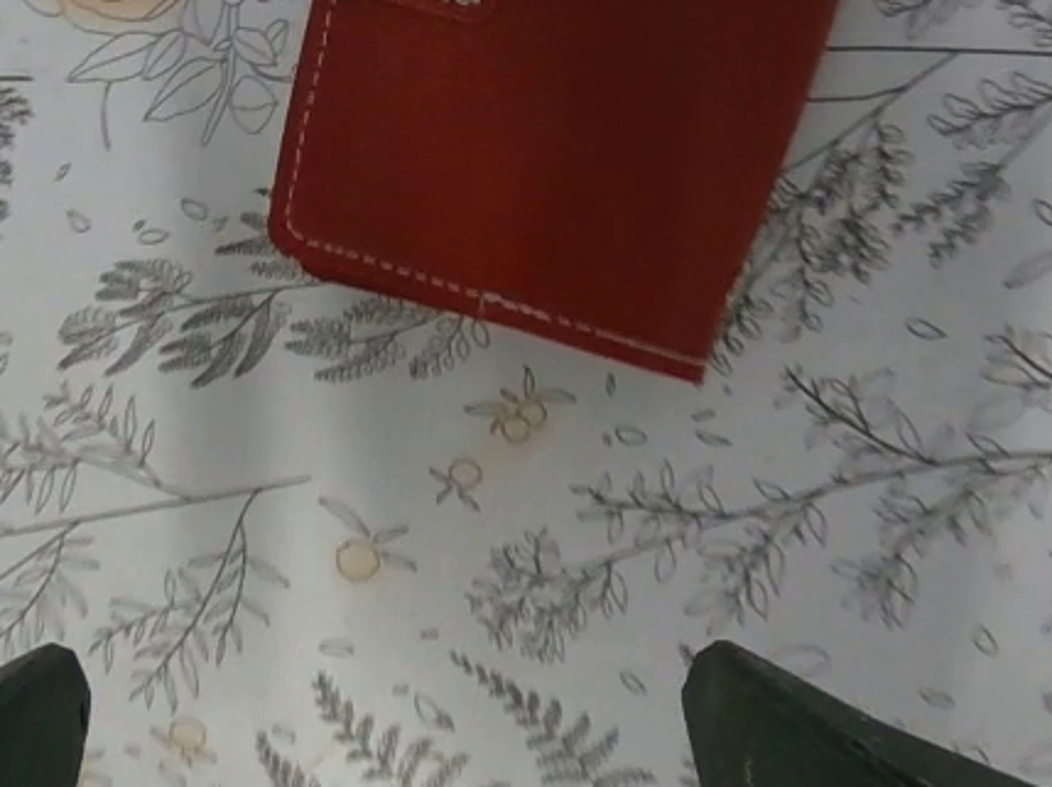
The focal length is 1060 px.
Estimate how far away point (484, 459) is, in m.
0.20
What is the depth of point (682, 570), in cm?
19.1
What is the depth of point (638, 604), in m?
0.20
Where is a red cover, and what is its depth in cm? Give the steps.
Pixel: (550, 84)
Edge pixels: (308, 29), (780, 161)
Span in pixels = sqrt((780 - 308)^2 + (161 - 29)^2) = 490 px
True span: about 7.4 cm
Depth = focal length * true span / span in pixels = 1060 * 7.4 / 490 = 16.0 cm
